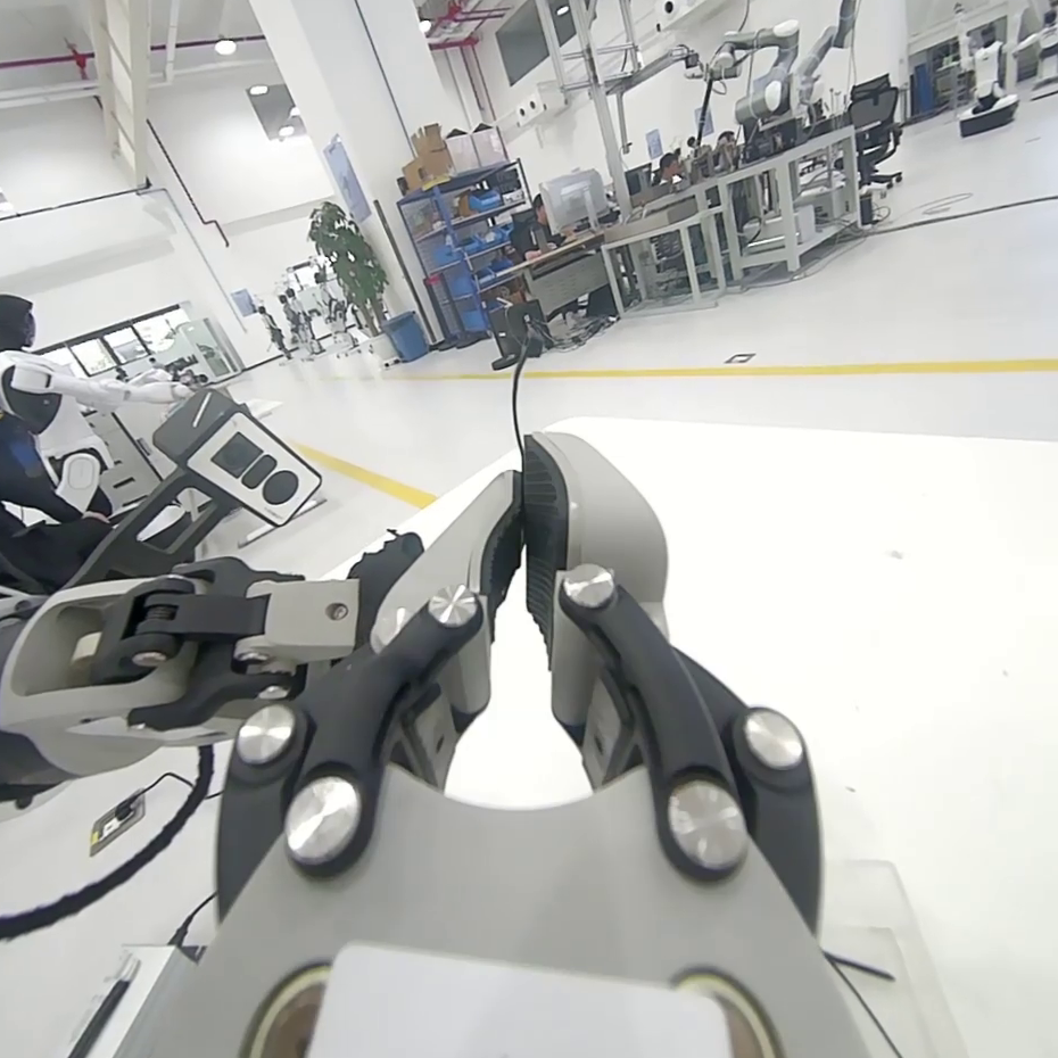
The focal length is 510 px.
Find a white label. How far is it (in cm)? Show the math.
Location: (405, 1025)
Edges: (317, 1023), (725, 1023)
Span in the image = 725 − 317 = 408 px
Physical span ≈ 3.5 cm
Distance from the camera = focal length × physical span ÷ span in the image = 510 × 3.5 ÷ 408 = 4.4 cm
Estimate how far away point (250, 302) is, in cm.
649.5
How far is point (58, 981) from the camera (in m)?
0.988
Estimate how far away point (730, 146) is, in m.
3.933
